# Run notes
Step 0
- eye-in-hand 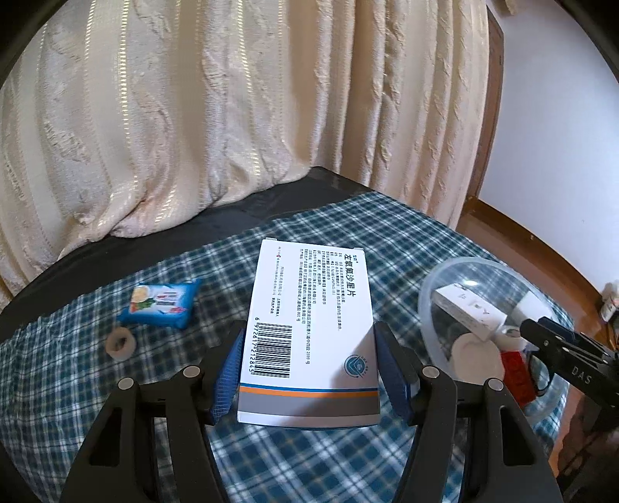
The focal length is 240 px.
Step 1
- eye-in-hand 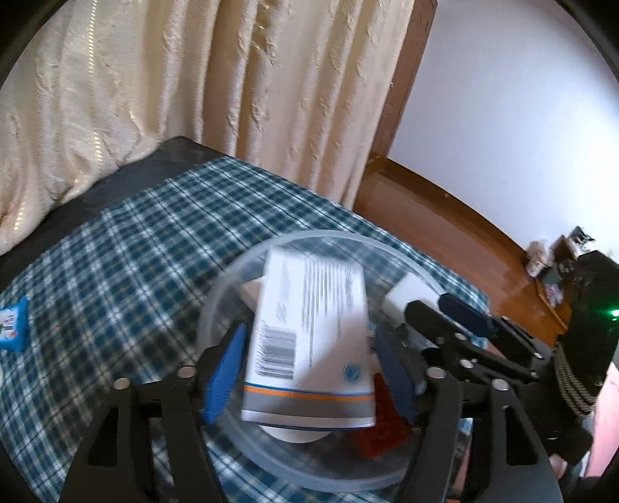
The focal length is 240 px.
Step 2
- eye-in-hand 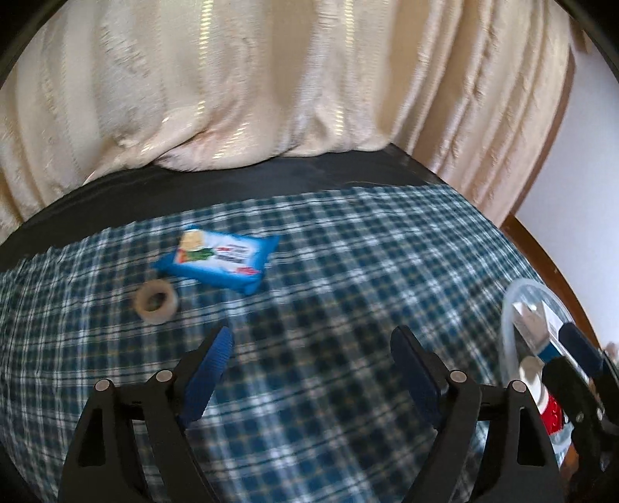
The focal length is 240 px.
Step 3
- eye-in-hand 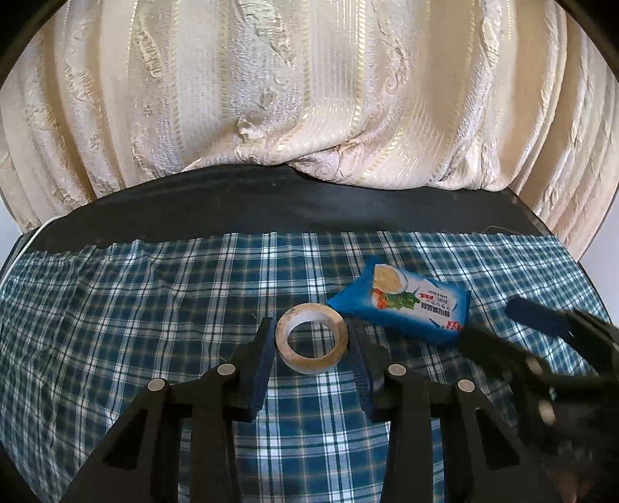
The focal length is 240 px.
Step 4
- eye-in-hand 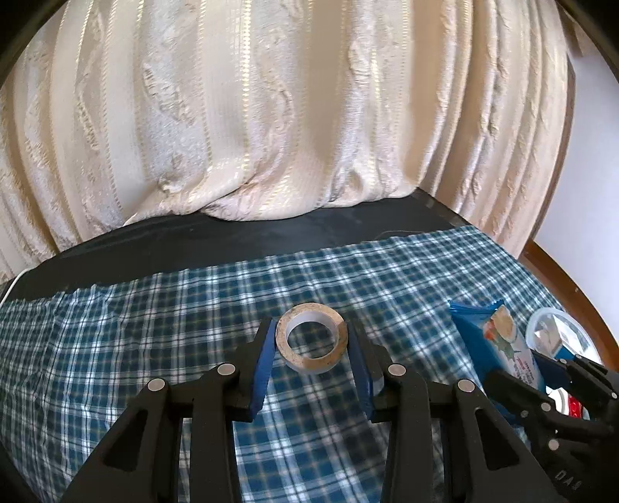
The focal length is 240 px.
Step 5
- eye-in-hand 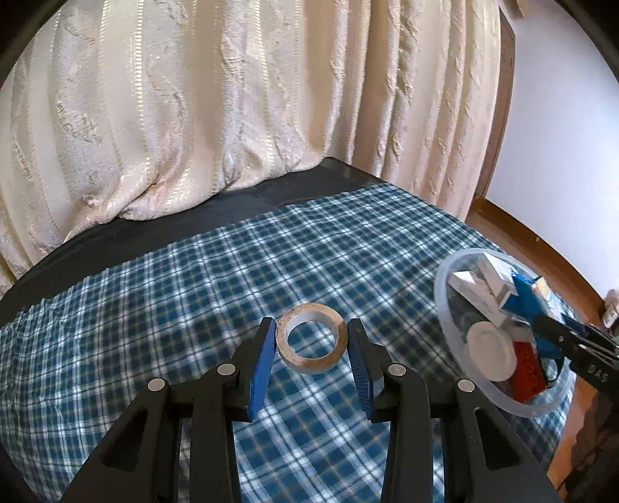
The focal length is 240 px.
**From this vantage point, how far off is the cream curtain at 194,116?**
around 31.7 centimetres

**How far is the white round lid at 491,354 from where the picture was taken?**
around 16.0 centimetres

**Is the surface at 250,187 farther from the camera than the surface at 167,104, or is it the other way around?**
the surface at 250,187

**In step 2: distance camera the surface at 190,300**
around 18.0 centimetres

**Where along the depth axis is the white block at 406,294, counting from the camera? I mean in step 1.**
around 20.9 centimetres

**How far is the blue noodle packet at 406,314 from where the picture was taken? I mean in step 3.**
around 14.9 centimetres

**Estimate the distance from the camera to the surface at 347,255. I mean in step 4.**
around 31.8 centimetres

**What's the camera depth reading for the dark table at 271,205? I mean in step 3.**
around 26.1 centimetres

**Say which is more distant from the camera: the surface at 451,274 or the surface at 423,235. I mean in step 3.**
the surface at 423,235

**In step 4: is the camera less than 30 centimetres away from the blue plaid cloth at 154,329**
yes

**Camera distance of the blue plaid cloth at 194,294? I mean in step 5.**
around 23.4 centimetres

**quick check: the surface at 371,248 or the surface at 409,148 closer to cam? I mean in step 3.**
the surface at 371,248

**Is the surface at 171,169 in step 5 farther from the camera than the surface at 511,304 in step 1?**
no

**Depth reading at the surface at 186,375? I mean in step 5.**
around 16.6 centimetres

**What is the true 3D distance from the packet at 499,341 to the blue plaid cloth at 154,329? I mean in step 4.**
around 29.9 centimetres

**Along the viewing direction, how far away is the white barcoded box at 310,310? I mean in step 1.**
around 11.6 centimetres

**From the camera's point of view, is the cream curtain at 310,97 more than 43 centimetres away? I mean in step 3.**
no

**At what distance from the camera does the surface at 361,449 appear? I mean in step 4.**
around 13.7 centimetres

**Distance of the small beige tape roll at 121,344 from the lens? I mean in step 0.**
around 18.3 centimetres

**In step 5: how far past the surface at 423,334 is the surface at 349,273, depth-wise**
around 5.8 centimetres

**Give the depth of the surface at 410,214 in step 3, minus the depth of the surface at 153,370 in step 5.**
10.4 centimetres

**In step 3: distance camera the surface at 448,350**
around 14.9 centimetres

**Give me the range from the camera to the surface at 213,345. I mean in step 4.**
around 20.2 centimetres

